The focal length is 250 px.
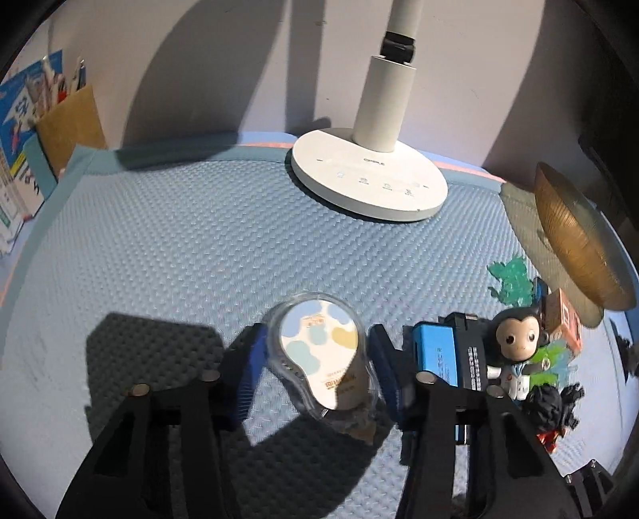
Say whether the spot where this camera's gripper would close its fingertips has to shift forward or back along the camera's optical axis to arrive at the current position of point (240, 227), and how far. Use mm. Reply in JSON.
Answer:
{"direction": "forward", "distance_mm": 32}

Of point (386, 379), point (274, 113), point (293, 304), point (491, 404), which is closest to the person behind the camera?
point (491, 404)

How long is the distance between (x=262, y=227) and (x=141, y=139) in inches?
10.93

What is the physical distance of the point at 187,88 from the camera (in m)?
0.21

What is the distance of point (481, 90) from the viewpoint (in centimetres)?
21.7

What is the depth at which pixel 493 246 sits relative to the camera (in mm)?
192

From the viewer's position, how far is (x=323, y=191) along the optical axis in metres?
0.18

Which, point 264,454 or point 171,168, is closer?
point 264,454

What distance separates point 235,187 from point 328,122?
0.567 feet

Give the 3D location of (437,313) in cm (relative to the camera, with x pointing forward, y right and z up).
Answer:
(14.3, 7.8, -3.0)

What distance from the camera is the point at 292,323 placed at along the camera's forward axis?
11.6 cm

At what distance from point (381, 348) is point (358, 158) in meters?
0.18

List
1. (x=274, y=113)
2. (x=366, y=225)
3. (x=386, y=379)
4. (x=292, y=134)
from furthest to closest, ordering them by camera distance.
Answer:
(x=292, y=134) > (x=274, y=113) > (x=366, y=225) > (x=386, y=379)

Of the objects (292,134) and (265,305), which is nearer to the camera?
(265,305)

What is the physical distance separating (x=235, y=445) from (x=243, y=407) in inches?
1.51

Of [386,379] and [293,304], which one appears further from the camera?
[293,304]

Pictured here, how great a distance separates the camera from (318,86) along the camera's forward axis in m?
0.24

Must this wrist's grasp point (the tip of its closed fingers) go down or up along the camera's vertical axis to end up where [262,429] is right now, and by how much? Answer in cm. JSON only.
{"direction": "down", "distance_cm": 4.1}

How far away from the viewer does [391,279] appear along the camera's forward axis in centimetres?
15.3

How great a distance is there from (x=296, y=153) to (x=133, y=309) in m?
0.18

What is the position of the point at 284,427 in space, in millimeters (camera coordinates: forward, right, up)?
(96, -15, -75)

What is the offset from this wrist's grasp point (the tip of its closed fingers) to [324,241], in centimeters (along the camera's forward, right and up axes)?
(3.4, 0.5, 5.1)

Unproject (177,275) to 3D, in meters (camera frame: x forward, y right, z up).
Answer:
(0.134, -0.086, -0.006)

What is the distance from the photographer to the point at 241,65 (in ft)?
0.67

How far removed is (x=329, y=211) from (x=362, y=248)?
4.0 centimetres

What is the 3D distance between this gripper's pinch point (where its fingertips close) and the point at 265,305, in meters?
0.03

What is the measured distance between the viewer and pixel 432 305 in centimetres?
14.6
